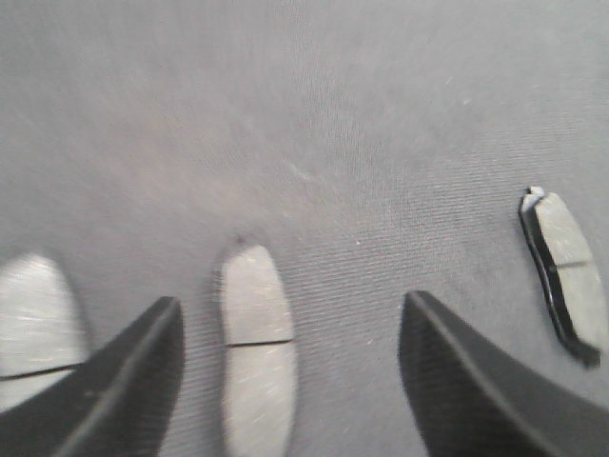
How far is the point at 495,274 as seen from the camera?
29.4cm

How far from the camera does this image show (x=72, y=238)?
0.231 metres

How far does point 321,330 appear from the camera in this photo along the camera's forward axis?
0.251 metres

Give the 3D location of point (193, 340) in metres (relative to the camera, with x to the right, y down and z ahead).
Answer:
(-0.050, 0.064, 0.230)

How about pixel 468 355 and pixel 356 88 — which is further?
pixel 356 88

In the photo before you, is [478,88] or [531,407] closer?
[531,407]

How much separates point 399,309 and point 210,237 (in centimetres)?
11.3

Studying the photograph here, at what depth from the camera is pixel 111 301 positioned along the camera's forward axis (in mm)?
226

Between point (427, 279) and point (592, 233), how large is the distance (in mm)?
141

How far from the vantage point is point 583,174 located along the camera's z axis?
35.0cm

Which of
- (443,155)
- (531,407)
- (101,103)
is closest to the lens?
(531,407)

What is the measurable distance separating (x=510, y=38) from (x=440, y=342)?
366 millimetres

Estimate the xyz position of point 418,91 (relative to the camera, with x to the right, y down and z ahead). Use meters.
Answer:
(0.087, -0.083, 0.333)

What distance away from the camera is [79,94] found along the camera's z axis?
259 millimetres

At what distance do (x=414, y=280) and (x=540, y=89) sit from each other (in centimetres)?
20.5

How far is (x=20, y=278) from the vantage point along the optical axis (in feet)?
0.684

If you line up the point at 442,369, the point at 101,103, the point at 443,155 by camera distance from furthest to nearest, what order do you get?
the point at 443,155, the point at 101,103, the point at 442,369

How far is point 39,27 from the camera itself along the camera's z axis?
267mm

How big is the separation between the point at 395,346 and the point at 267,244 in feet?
0.293

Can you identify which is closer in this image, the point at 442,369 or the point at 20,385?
the point at 442,369

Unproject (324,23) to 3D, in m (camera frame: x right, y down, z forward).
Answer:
(0.020, -0.130, 0.330)

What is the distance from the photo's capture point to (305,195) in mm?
277

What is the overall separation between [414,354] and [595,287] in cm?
24.8
